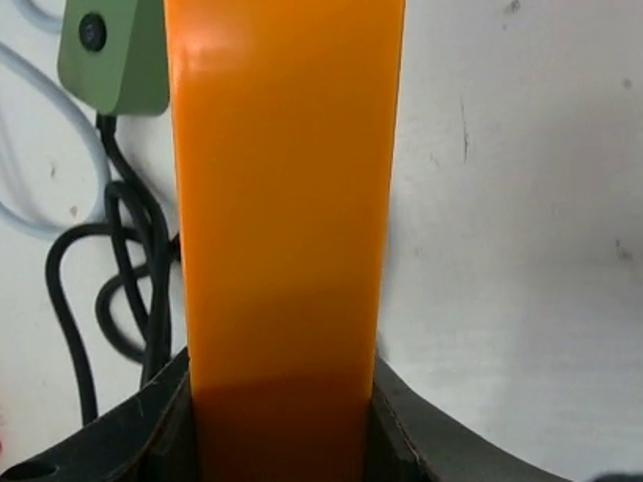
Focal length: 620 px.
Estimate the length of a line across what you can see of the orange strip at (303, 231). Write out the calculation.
Actual size ~ 3.1 cm
Edge pixels: (183, 231), (385, 231)
Size in pixels = 385 - 183 = 202 px
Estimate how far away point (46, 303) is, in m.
0.378
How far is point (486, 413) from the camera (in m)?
0.218
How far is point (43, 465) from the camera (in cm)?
7.5
